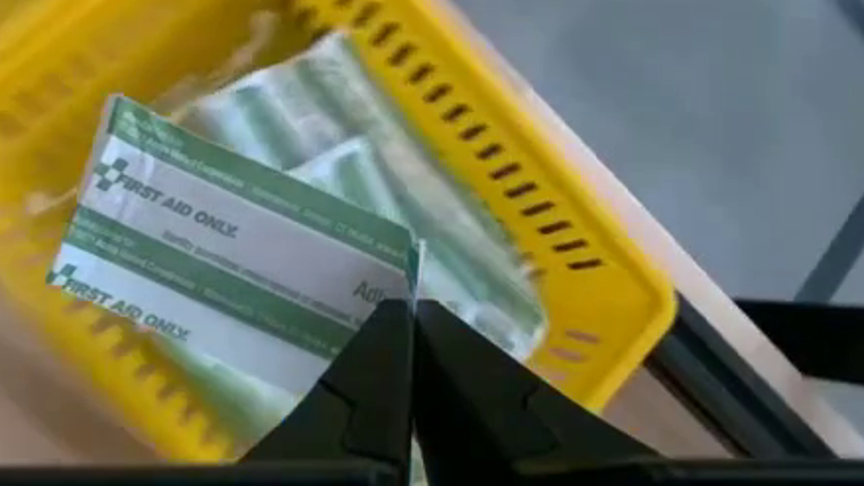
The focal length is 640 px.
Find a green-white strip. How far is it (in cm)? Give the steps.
Position in the image: (241, 176)
Edge pixels: (112, 115), (407, 251)
Size in the image = √((407 - 112)² + (251 - 115)²) = 325 px
Physical size ≈ 7.2 cm
Depth = focal length × physical size / size in the image = 640 × 7.2 / 325 = 14.2 cm
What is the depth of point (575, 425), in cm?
6.3
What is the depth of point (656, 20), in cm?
93.6
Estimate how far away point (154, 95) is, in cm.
18.0
